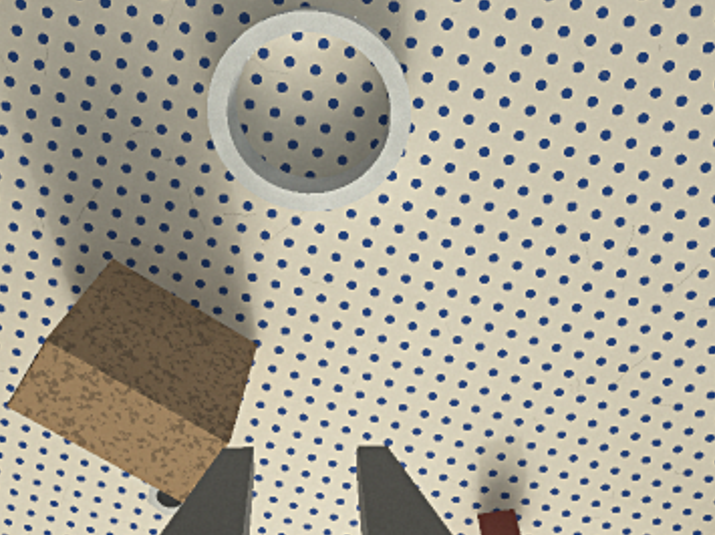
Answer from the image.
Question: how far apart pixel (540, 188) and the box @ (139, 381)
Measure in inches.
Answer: roughly 8.4 inches

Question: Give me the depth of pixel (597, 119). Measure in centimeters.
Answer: roughly 32.7 centimeters

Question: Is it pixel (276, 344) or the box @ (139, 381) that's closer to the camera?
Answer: the box @ (139, 381)

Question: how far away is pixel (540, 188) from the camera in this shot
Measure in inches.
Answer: roughly 13.5 inches

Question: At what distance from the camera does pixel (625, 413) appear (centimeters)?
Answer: roughly 40.2 centimeters

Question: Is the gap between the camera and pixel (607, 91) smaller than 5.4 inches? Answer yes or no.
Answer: no

